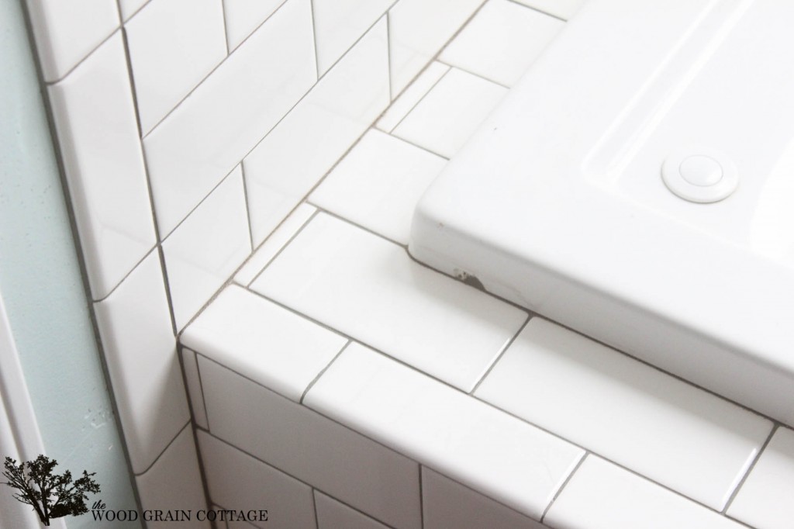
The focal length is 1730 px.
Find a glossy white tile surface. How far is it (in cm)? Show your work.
Position in the image: (626, 410)
Endpoints: (502, 358), (748, 463)
Span in the image = √((748 - 502)² + (463 - 358)²) = 267 px
Physical span ≈ 14.5 cm
Distance from the camera = focal length · physical span / span in the image = 1730 · 14.5 / 267 = 94.0 cm
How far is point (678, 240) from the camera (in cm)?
96.8
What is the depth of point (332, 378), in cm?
95.3
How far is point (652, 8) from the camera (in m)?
1.10
